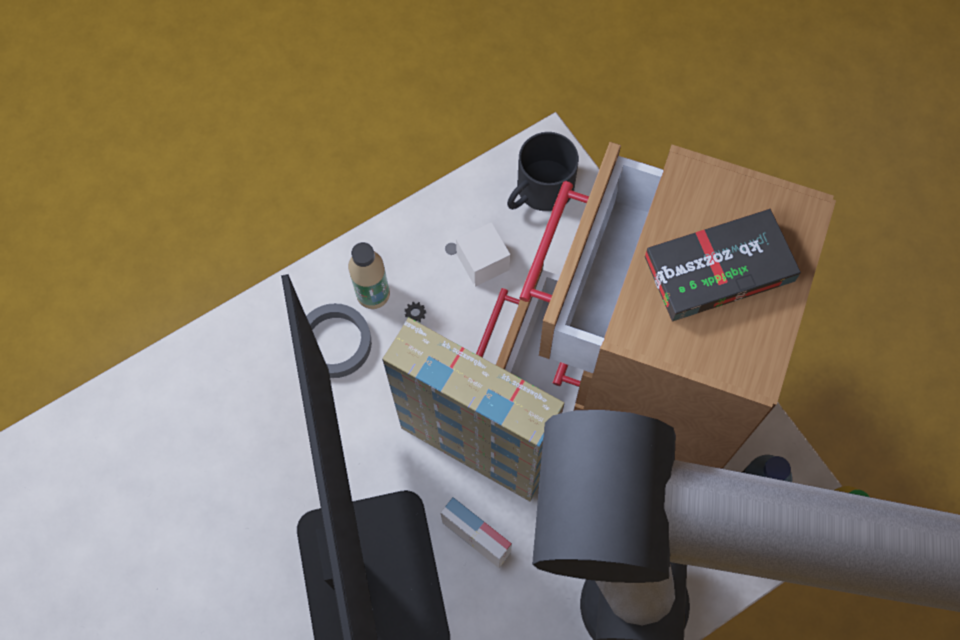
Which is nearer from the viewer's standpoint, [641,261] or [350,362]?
[641,261]

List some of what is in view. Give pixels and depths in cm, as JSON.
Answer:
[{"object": "box", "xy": [476, 532], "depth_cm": 143.9}, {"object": "gear", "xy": [419, 308], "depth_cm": 161.6}]

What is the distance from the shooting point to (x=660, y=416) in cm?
121.2

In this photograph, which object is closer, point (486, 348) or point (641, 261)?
point (641, 261)

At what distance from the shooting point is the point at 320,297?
1.631 m

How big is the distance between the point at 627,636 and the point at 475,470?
320 mm

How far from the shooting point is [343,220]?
2.711 meters

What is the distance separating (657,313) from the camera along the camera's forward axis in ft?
3.617

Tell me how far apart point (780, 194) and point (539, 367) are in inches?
20.56

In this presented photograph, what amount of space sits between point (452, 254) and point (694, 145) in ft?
4.246

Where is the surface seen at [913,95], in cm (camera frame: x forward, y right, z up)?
(281.7, 105.8, 54.8)

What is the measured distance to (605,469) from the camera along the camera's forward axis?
85.2 cm

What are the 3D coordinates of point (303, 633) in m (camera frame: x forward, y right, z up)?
(1.471, -0.225, -0.400)

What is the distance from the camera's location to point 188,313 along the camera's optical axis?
8.637 ft

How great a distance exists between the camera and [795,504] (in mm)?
897

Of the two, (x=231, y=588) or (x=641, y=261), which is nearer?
(x=641, y=261)

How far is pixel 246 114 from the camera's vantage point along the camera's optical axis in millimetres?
2812

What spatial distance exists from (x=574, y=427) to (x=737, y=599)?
0.718 meters
